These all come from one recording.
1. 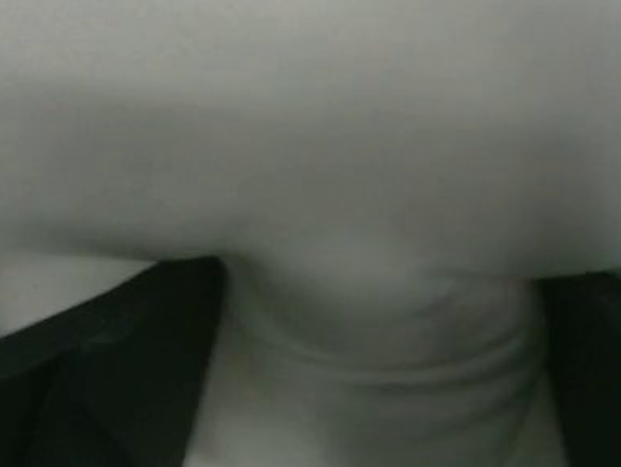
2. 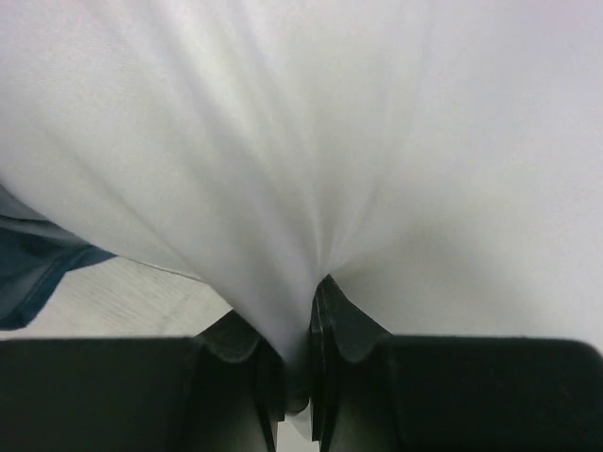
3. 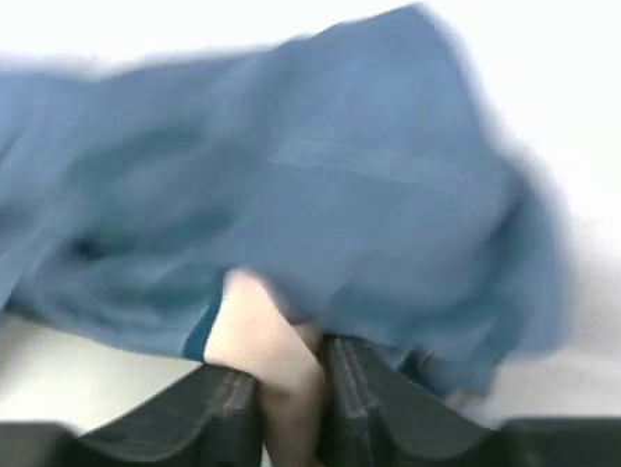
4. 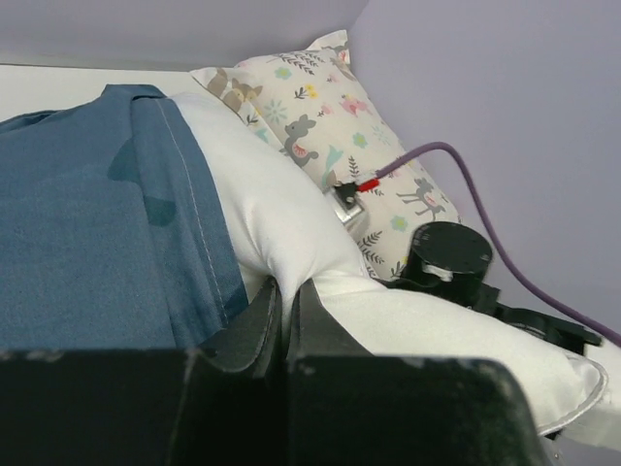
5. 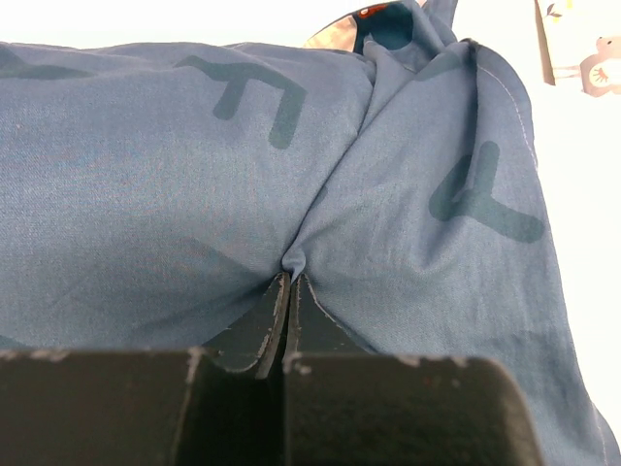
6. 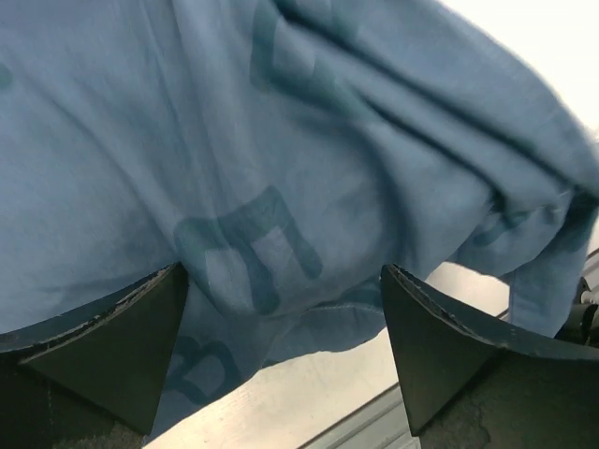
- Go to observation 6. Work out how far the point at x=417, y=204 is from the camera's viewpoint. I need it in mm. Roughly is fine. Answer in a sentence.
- Looking through the camera, the point at x=417, y=204 is about 153 mm away.
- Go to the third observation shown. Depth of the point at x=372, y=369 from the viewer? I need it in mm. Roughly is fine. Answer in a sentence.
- By my estimate, the point at x=372, y=369 is 103 mm from the camera.
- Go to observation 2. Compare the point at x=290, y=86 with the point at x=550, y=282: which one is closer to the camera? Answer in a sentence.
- Between the point at x=290, y=86 and the point at x=550, y=282, the lens is nearest to the point at x=290, y=86.
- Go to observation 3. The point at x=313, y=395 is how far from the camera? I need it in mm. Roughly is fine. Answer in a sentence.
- The estimated depth of the point at x=313, y=395 from the camera is 108 mm.
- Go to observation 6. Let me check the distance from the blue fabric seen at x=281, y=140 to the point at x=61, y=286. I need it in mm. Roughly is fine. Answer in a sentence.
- The point at x=61, y=286 lies at a distance from the blue fabric seen at x=281, y=140 of about 99 mm.
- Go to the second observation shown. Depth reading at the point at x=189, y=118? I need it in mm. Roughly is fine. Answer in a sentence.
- Relative to the camera, the point at x=189, y=118 sits at a depth of 231 mm.
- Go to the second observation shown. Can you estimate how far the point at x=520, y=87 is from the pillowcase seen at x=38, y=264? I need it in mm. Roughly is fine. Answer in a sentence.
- Going straight from the pillowcase seen at x=38, y=264 to the point at x=520, y=87 covers 368 mm.
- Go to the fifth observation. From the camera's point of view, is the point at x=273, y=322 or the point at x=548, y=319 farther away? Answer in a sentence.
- Comparing the point at x=548, y=319 with the point at x=273, y=322, the object at greater depth is the point at x=548, y=319.
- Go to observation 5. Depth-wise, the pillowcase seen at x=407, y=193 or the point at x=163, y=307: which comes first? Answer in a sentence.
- The nearer to the camera, of the pillowcase seen at x=407, y=193 and the point at x=163, y=307, is the point at x=163, y=307.
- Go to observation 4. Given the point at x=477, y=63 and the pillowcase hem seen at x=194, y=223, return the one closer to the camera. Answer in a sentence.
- Comparing the point at x=477, y=63 with the pillowcase hem seen at x=194, y=223, the nearer to the camera is the pillowcase hem seen at x=194, y=223.
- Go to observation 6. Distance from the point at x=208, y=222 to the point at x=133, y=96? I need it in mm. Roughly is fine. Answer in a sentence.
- Between the point at x=133, y=96 and the point at x=208, y=222, the distance is 52 mm.
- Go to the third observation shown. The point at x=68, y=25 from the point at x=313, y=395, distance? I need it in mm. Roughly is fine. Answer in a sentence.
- Measured point to point, the point at x=68, y=25 and the point at x=313, y=395 are 304 mm apart.
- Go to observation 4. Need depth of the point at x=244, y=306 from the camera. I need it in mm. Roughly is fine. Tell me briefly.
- The point at x=244, y=306 is at a depth of 127 mm.
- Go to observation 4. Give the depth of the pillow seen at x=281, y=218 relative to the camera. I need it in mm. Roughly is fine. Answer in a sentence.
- The camera is separated from the pillow seen at x=281, y=218 by 132 mm.
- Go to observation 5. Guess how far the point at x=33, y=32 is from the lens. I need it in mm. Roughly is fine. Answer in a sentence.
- The point at x=33, y=32 has a depth from the camera of 240 mm.
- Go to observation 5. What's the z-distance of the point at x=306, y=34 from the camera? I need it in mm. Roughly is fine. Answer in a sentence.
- The estimated depth of the point at x=306, y=34 from the camera is 330 mm.
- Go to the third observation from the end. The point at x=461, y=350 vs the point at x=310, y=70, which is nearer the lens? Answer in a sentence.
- Of the point at x=461, y=350 and the point at x=310, y=70, the shallower in depth is the point at x=461, y=350.
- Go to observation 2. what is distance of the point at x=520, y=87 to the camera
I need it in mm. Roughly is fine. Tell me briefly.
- The point at x=520, y=87 is at a depth of 287 mm.
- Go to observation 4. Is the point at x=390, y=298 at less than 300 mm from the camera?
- Yes
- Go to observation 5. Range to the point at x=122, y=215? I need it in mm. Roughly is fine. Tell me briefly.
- The point at x=122, y=215 sits 137 mm from the camera.
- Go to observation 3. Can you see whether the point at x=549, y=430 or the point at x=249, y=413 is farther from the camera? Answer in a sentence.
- Depth comparison of the point at x=549, y=430 and the point at x=249, y=413: the farther is the point at x=249, y=413.
